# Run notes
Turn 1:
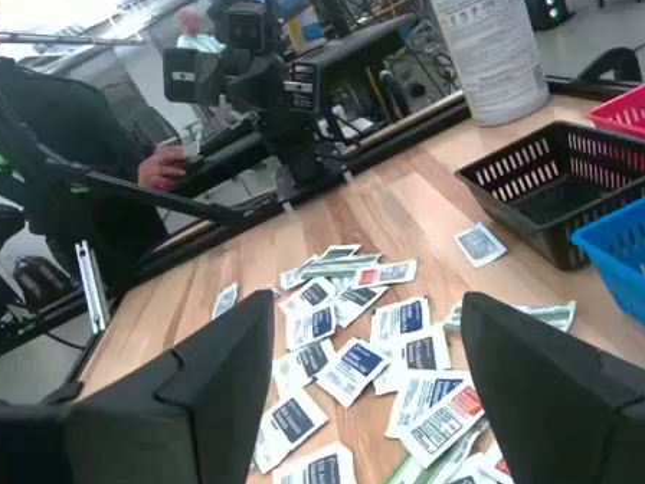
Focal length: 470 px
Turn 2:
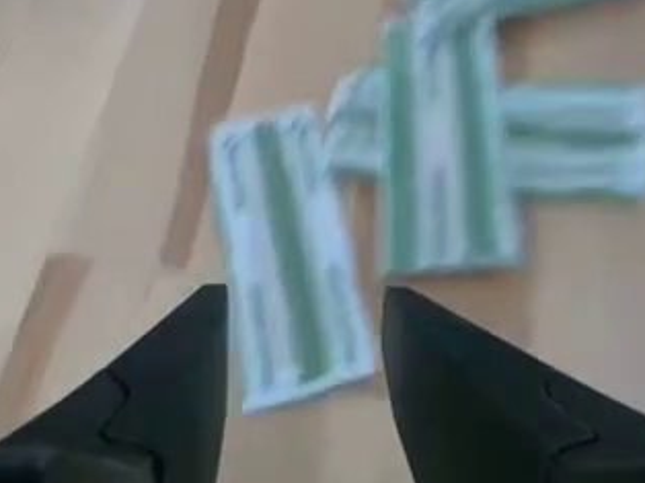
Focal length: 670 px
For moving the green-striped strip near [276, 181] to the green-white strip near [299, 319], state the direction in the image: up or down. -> down
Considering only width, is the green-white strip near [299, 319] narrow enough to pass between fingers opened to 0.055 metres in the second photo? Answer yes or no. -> yes
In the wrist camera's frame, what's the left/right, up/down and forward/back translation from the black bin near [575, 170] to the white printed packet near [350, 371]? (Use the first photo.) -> left: 0.209 metres / down: 0.157 metres / back: 0.080 metres
